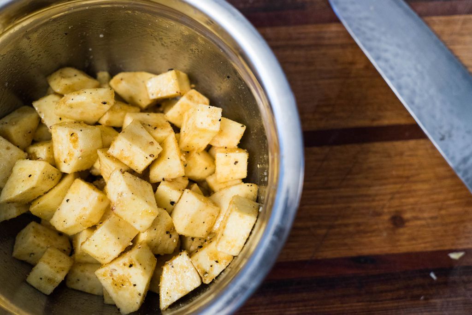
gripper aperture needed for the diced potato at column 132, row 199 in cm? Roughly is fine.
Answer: 2 centimetres
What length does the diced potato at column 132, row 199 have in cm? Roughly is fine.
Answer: 3 centimetres
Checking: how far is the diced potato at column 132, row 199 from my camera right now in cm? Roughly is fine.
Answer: 23 centimetres
